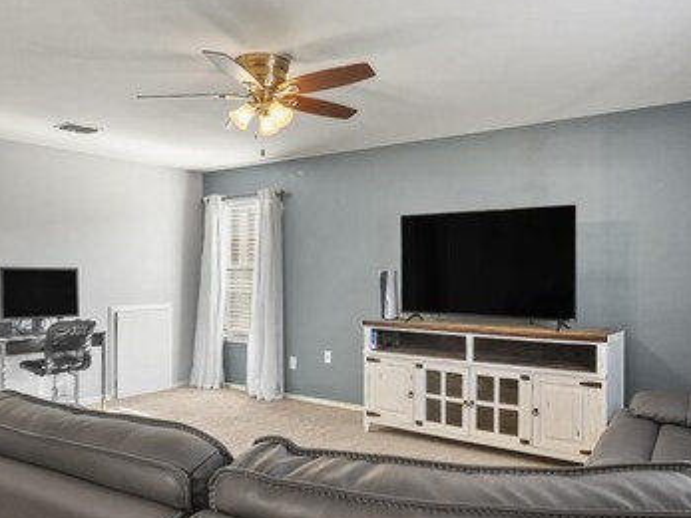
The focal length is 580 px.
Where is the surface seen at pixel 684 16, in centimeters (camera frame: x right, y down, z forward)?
(147, -105, 259)

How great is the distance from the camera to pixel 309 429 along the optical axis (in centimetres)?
469

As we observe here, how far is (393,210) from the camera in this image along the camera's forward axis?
5.21 meters

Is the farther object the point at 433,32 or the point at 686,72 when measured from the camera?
the point at 686,72

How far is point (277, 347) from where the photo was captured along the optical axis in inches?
228

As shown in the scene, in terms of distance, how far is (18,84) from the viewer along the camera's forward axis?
345cm

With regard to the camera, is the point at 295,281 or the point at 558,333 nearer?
the point at 558,333

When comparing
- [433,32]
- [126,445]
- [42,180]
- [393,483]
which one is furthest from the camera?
[42,180]

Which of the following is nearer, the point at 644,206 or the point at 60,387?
the point at 644,206

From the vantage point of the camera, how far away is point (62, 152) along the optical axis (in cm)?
530

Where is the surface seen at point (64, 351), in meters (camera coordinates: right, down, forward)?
(-2.20, 0.73, 4.49)

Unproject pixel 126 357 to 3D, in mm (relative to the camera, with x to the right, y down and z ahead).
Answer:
(-2175, 981, 5695)

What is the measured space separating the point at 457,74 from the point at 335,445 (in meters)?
2.72

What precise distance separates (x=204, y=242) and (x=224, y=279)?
1.59 ft

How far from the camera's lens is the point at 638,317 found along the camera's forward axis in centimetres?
410

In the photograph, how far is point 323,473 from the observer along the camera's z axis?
949 millimetres

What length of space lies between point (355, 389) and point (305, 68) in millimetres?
3158

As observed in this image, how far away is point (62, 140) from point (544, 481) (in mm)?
5081

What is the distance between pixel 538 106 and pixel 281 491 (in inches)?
144

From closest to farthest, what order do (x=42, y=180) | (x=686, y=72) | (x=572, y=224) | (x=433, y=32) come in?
(x=433, y=32) → (x=686, y=72) → (x=572, y=224) → (x=42, y=180)

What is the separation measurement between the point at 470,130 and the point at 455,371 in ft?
6.24

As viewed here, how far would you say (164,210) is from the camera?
6.19 m

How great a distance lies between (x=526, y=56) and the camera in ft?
10.0
